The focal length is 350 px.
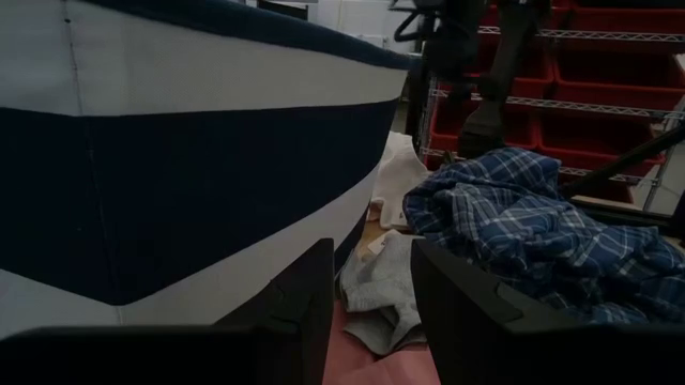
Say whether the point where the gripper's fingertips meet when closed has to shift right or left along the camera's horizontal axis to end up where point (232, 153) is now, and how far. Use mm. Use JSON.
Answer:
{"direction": "left", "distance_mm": 52}

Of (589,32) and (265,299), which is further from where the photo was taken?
(589,32)

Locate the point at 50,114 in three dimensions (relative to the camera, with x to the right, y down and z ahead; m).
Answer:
(-0.075, -0.021, 0.087)

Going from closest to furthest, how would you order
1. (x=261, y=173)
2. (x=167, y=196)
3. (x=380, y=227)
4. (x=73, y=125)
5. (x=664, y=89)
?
(x=73, y=125) < (x=167, y=196) < (x=261, y=173) < (x=380, y=227) < (x=664, y=89)

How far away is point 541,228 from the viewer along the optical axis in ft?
1.123

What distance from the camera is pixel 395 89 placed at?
261 millimetres

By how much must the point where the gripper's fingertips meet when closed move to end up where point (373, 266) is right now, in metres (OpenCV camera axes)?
(0.019, 0.057, 0.261)

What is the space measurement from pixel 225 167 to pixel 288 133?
36mm

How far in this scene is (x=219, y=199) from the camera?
132 millimetres

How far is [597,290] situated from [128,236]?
15.27 inches

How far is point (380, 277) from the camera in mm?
350

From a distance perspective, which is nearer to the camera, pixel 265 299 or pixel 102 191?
pixel 265 299

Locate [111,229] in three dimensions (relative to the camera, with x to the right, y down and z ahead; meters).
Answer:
(-0.070, 0.010, 0.102)

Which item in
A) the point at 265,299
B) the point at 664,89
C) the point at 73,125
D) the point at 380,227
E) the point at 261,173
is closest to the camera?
the point at 265,299

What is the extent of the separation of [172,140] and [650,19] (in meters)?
2.452

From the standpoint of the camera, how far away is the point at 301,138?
0.541 feet

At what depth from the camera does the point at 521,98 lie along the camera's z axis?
2051 mm

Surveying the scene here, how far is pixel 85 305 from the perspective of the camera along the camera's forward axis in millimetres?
120

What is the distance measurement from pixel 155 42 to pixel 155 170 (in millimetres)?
37

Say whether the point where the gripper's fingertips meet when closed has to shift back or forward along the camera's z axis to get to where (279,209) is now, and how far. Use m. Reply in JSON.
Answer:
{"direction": "forward", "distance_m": 0.064}

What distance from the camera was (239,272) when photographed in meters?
0.159

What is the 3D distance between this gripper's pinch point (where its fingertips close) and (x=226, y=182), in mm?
64

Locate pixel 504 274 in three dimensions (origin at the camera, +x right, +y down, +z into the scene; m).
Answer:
(0.154, 0.076, 0.334)

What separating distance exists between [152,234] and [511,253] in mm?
305

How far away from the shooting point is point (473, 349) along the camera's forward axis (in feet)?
0.226

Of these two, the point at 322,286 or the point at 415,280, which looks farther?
the point at 415,280
